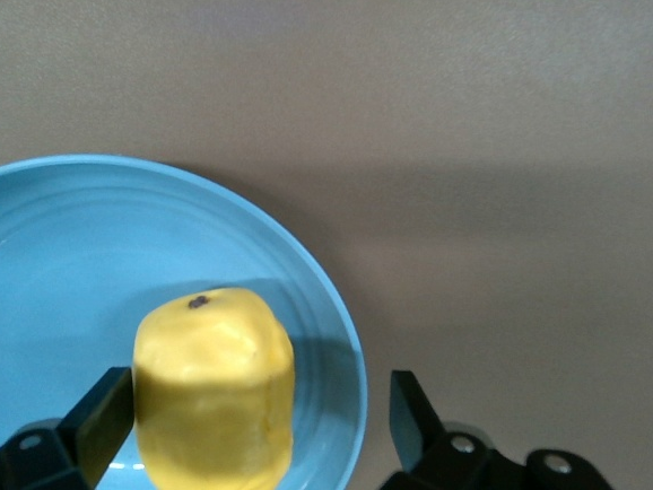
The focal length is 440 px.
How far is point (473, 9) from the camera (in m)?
0.164
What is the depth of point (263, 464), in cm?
15.2
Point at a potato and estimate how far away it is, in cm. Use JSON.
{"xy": [216, 399], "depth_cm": 14.1}
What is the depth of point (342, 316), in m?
0.163
